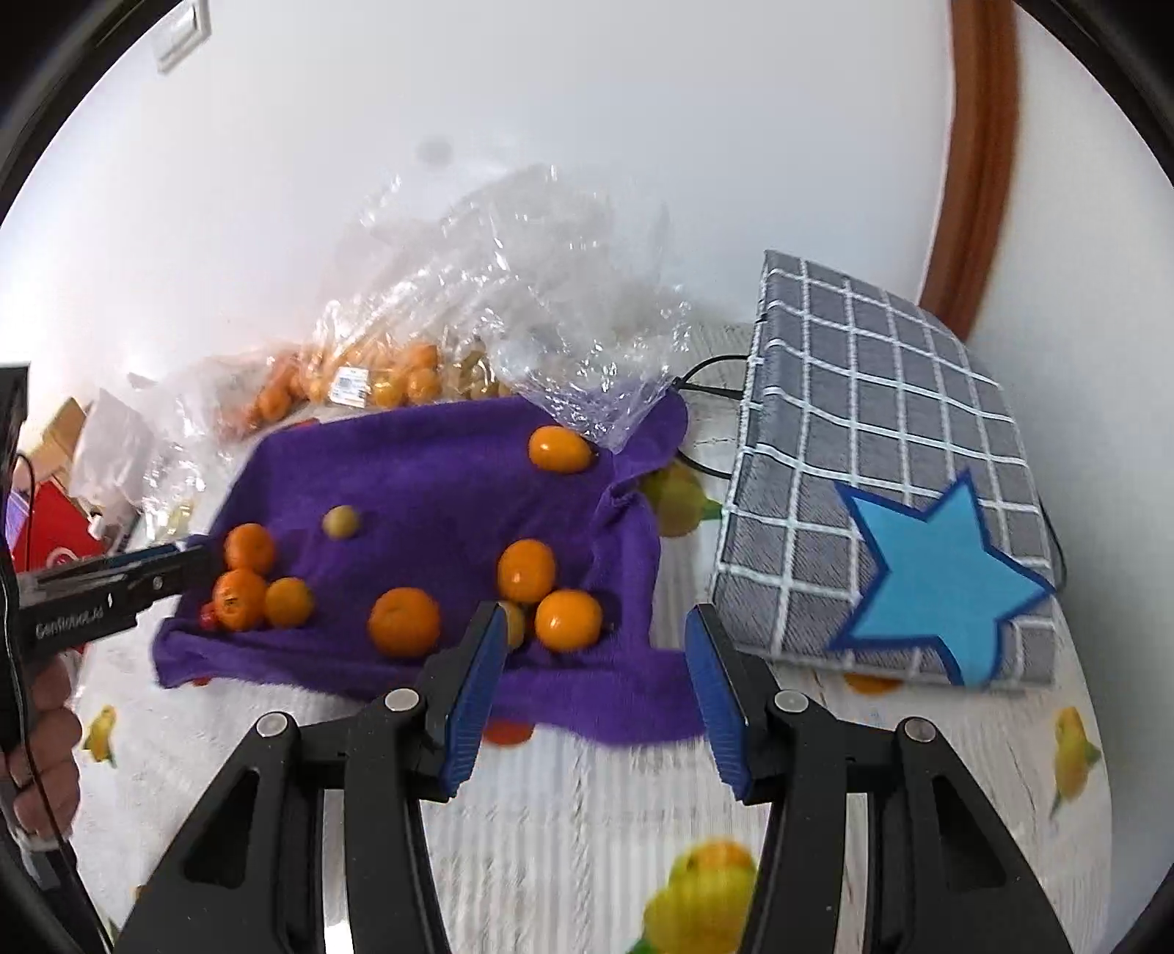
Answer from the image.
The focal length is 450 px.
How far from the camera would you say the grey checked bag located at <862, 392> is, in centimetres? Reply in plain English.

The grey checked bag located at <862, 392> is at a depth of 27.8 cm.

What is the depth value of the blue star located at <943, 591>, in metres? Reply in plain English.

The range from the camera to the blue star located at <943, 591> is 0.198 m.

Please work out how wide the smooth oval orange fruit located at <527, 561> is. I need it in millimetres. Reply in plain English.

In reality, the smooth oval orange fruit located at <527, 561> is 32 mm wide.

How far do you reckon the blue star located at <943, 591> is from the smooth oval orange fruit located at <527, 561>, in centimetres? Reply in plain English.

The Euclidean distance from the blue star located at <943, 591> to the smooth oval orange fruit located at <527, 561> measures 23.7 cm.

